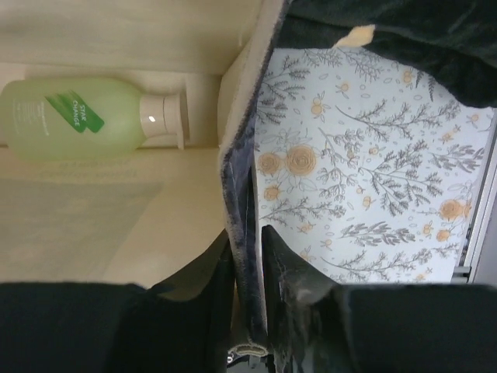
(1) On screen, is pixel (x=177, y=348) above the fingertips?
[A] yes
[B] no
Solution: [B] no
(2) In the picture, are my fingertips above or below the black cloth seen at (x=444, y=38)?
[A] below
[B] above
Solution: [A] below
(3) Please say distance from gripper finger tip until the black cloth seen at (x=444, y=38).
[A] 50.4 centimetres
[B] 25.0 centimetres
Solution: [B] 25.0 centimetres
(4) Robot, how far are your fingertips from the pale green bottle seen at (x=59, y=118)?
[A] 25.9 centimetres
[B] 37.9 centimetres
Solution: [A] 25.9 centimetres
